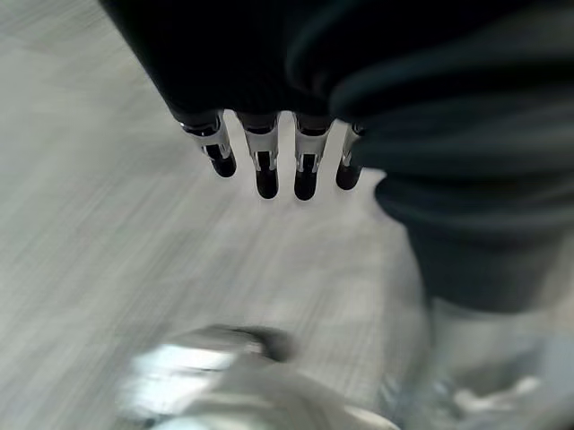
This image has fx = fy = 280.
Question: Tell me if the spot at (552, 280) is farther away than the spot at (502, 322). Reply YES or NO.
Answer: NO

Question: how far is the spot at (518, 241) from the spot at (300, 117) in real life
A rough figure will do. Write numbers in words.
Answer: eight centimetres

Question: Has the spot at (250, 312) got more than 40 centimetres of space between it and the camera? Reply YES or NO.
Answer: YES

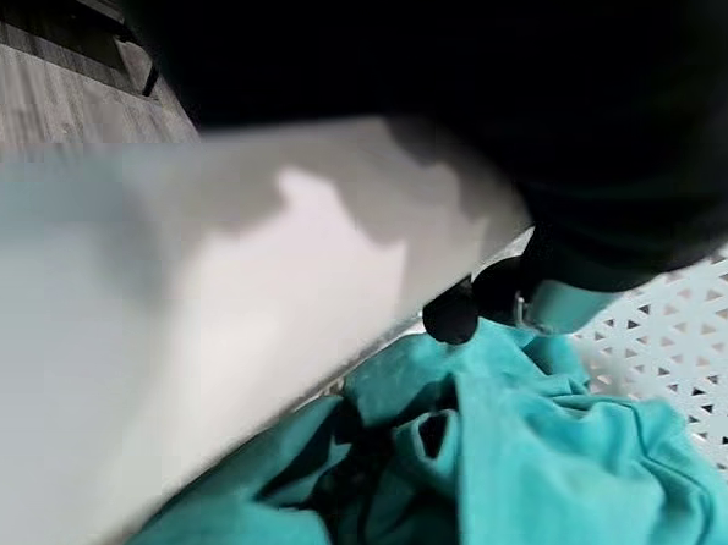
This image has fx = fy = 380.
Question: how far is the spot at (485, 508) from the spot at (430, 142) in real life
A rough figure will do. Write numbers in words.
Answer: eight centimetres

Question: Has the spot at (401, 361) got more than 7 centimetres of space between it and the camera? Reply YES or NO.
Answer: YES

